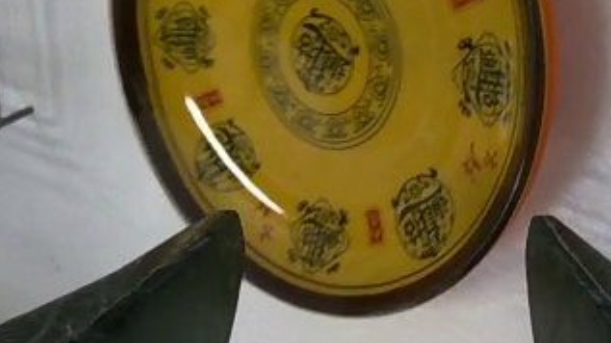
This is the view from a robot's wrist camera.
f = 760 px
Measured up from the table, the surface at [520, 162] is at 19 millimetres.
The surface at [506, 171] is 17 millimetres above the table.
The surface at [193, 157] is 16 millimetres above the table.
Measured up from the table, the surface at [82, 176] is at 0 millimetres.
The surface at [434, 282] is 24 millimetres above the table.
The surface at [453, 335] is 0 millimetres above the table.
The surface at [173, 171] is 20 millimetres above the table.
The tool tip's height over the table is 60 millimetres.
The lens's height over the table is 172 millimetres.
